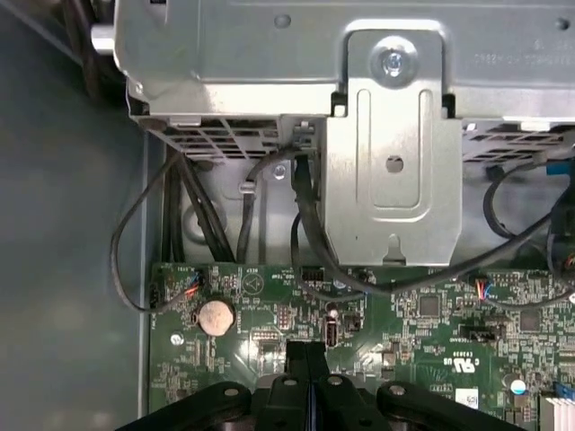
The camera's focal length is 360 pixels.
Of pixel <423, 394> and the metal drive cage at <386, 153>, which lies nearer to the camera?
a: pixel <423, 394> b: the metal drive cage at <386, 153>
a
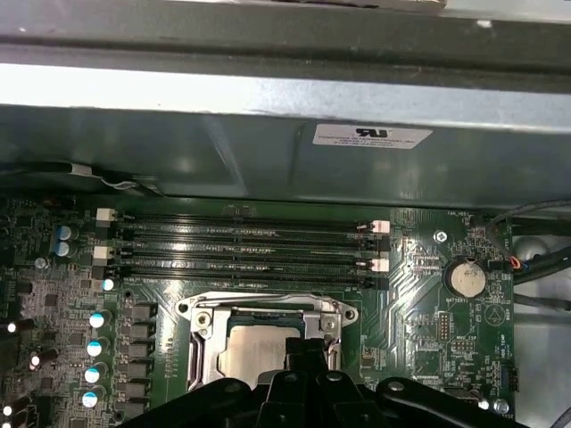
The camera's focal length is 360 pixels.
Of the grey case wall at <268, 152> and pixel <252, 379>, which lies nearer to the camera?
a: the grey case wall at <268, 152> b: pixel <252, 379>
a
